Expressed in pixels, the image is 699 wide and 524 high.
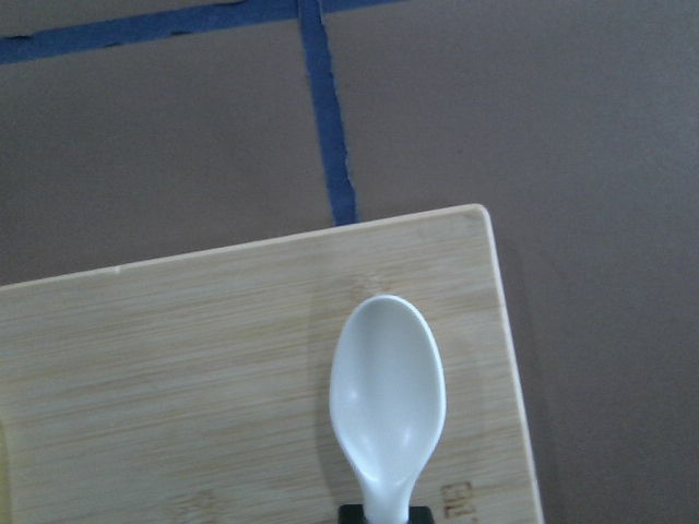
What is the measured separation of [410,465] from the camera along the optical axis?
0.144m

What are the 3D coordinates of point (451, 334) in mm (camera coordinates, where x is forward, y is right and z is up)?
(162, 32, -22)

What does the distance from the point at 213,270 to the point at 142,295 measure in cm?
2.3

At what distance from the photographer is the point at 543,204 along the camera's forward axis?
183 millimetres

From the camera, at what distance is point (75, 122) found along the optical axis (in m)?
0.176

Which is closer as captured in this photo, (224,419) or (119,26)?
(224,419)

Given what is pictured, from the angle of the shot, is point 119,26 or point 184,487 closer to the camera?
point 184,487

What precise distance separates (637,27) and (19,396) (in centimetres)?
24.8

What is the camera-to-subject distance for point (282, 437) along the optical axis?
15.7cm

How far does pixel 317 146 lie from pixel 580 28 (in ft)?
0.354

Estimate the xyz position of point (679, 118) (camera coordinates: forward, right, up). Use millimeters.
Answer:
(188, 123, 55)

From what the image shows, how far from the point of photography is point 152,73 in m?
0.179

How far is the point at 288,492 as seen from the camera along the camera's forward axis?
15.6 cm

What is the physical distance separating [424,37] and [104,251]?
13.6 centimetres

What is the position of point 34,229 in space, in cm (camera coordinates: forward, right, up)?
(17.3, -10.7, 1.2)

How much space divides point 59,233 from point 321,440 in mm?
112

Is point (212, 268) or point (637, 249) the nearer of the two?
point (212, 268)

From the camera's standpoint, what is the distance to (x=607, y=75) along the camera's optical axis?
0.615 feet

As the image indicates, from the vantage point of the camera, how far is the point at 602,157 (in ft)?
0.608

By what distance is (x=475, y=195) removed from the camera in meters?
0.182

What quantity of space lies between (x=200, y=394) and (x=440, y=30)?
152 millimetres
